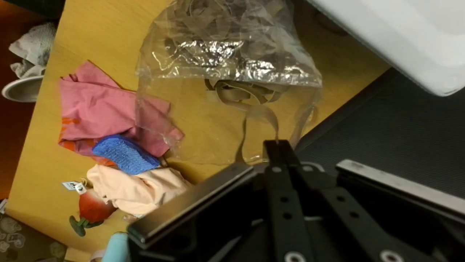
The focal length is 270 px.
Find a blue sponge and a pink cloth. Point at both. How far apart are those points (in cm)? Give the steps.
Blue sponge: at (117, 148), depth ≈ 46.0 cm
Pink cloth: at (97, 104), depth ≈ 47.1 cm
Gap in the image plane ≈ 8.6 cm
Depth gap = 47.1 - 46.0 = 1.1 cm
Straight-line distance = √(gap in the image plane² + depth gap²) = √(8.6² + 1.1²) = 8.7 cm
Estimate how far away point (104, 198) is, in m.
0.58
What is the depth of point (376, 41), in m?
0.24
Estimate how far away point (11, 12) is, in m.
0.53
